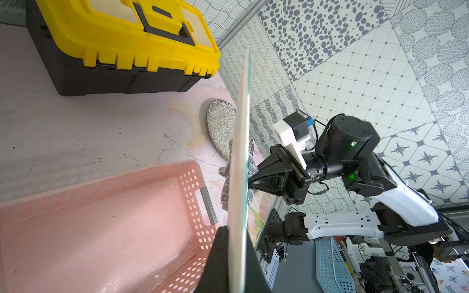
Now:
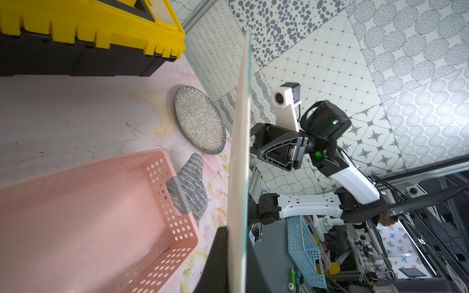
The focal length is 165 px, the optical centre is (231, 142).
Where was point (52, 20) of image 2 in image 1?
[118, 53]
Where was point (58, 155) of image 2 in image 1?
[111, 161]
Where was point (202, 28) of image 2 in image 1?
[235, 45]
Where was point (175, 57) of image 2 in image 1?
[210, 75]
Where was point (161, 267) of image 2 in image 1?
[187, 273]
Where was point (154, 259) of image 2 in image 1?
[181, 264]
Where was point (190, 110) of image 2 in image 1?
[220, 123]
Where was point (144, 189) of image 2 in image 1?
[176, 196]
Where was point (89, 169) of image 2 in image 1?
[134, 176]
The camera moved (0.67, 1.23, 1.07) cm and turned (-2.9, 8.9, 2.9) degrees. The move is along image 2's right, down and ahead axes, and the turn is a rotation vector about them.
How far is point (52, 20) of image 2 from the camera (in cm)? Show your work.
Same point in image 1: (118, 53)
Lens distortion: small, but non-square pixels can throw off triangulation
Estimated depth ≈ 20.9 cm
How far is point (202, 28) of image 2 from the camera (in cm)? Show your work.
Same point in image 1: (235, 45)
Lens distortion: small, but non-square pixels can throw off triangulation
Estimated depth ≈ 75.7 cm
